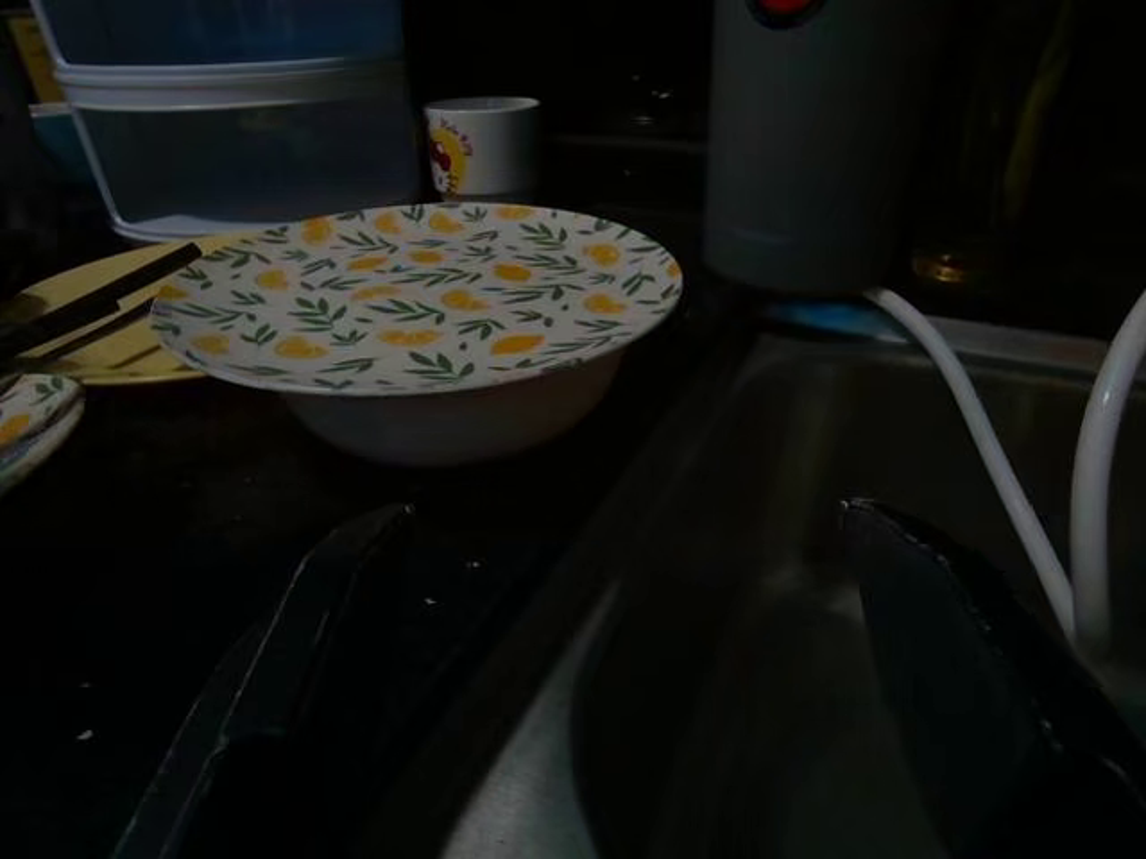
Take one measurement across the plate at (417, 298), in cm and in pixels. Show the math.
Actual size ≈ 18.3 cm
Edges: (153, 324), (680, 274)
Apparent size = √((680 − 153)² + (324 − 274)²) = 529 px
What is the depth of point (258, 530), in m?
0.229
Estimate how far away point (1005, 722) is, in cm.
6.8
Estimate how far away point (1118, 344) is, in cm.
24.4
